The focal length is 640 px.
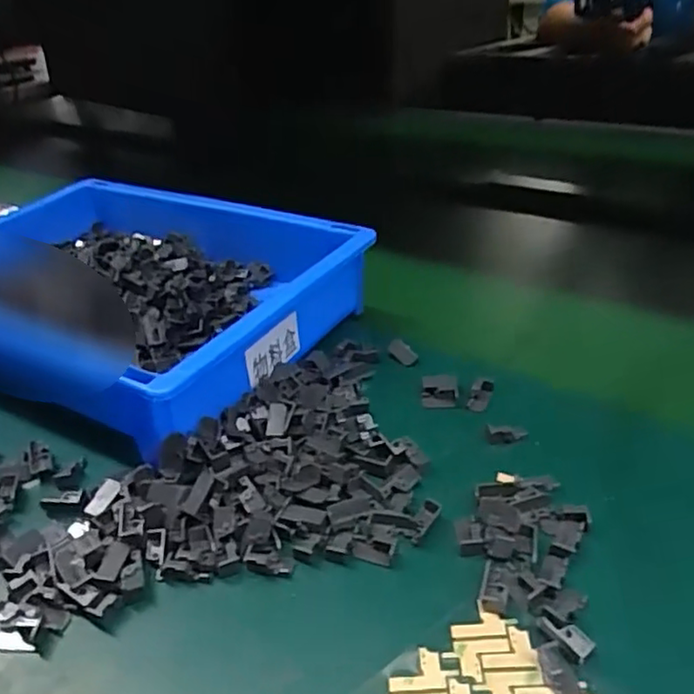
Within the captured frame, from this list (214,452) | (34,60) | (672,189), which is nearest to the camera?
(214,452)

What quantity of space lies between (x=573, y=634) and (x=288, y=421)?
0.18m

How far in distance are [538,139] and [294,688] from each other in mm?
751

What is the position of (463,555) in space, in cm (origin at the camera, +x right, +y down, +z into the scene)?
(5.4, 9.7, 29.7)

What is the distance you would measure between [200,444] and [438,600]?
144mm

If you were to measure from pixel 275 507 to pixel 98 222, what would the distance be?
1.165ft

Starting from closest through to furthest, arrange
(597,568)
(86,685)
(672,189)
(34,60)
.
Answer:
(86,685)
(597,568)
(672,189)
(34,60)

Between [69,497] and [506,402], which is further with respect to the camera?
[506,402]

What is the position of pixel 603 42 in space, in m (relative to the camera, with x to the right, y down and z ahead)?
(0.315, -0.374, 0.782)

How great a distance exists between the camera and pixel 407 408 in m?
0.38

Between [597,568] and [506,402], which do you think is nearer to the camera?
[597,568]

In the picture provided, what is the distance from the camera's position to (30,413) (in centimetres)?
40.8

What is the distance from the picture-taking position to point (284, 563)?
0.30 m

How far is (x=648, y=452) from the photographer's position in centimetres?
33.9

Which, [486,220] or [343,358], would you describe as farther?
[486,220]

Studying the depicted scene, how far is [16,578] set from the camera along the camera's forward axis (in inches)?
11.70

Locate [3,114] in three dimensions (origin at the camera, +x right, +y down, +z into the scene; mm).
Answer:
(-584, -396, 1086)

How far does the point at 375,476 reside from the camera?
339mm

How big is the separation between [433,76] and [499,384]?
2.208 ft

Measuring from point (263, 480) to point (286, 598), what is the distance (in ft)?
0.20

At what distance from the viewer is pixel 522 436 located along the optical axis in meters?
0.35

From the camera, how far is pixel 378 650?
265 millimetres

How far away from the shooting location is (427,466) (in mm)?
339
